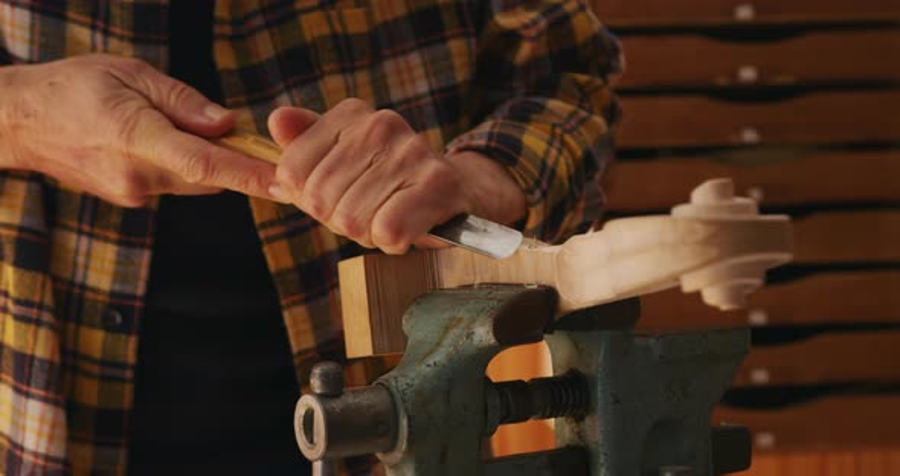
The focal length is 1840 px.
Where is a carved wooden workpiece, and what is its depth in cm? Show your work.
Position in the image: (583, 266)
Edge pixels: (342, 302), (790, 235)
Size in the image = √((790 - 342)² + (302 - 235)²) = 453 px
Real size ≈ 23.0 cm
Distance from the camera = focal length · real size / size in the image = 1840 · 23.0 / 453 = 93.4 cm
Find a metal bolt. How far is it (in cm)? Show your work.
Position in the image: (542, 397)
Edge pixels: (498, 402), (588, 394)
Size in the image = √((588 - 498)² + (402 - 394)²) = 90 px
Real size ≈ 4.9 cm
Distance from the camera = focal length · real size / size in the image = 1840 · 4.9 / 90 = 100.2 cm
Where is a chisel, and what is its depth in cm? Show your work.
Position in the image: (446, 232)
Edge pixels: (220, 138), (516, 247)
Size in the image = √((516 - 220)² + (247 - 138)²) = 315 px
Real size ≈ 18.4 cm
Distance from the camera = focal length · real size / size in the image = 1840 · 18.4 / 315 = 107.5 cm
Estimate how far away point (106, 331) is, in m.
1.323
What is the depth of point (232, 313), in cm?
134.7
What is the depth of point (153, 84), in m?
1.173
